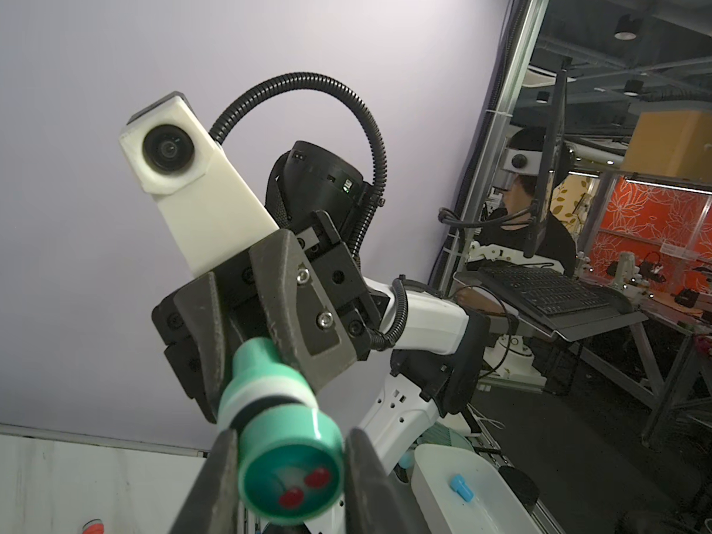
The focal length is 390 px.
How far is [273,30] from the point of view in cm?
57.1

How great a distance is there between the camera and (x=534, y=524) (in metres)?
0.720

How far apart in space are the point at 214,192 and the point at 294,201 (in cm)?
8.4

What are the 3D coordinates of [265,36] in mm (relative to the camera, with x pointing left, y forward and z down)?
(139, 570, -334)

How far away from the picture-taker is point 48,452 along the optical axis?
23.13 inches

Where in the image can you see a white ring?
(265, 390)

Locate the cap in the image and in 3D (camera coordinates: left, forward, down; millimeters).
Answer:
(292,475), at (15, 96, 45)

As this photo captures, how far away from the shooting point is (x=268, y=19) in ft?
1.848

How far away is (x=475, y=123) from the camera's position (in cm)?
71.1

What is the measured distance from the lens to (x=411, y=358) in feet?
1.643

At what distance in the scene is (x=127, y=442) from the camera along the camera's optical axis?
69.0 centimetres

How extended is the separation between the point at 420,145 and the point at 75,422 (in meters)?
0.779

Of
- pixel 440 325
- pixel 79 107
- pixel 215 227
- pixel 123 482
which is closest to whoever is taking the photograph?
pixel 215 227

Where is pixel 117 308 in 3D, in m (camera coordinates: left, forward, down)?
(0.413, 0.638, 0.068)

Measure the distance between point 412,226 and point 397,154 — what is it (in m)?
0.128

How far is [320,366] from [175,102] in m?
0.118

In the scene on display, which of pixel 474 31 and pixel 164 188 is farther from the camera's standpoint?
pixel 474 31

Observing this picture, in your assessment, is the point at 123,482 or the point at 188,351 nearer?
the point at 188,351

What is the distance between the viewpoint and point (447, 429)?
96.0 centimetres
